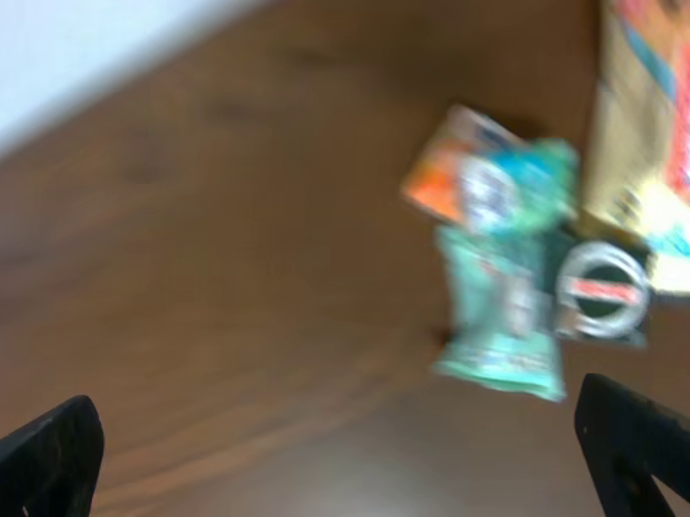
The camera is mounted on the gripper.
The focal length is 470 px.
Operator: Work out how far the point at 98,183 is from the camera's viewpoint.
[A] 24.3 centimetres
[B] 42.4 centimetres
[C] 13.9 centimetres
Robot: B
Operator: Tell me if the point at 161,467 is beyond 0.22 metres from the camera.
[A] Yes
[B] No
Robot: A
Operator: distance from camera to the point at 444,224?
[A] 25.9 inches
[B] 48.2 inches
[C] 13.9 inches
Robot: C
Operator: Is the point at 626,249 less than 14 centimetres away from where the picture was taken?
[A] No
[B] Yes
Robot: A
